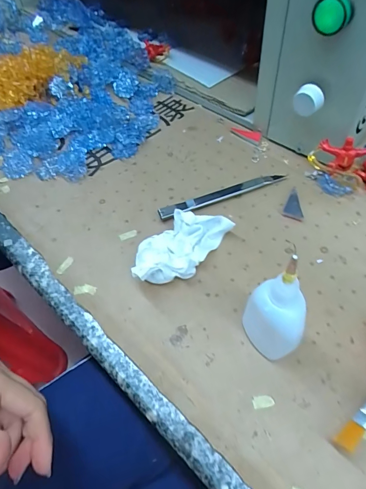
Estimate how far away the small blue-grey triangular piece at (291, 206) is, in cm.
33.8
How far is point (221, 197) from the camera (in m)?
0.342
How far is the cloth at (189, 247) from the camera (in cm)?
30.1
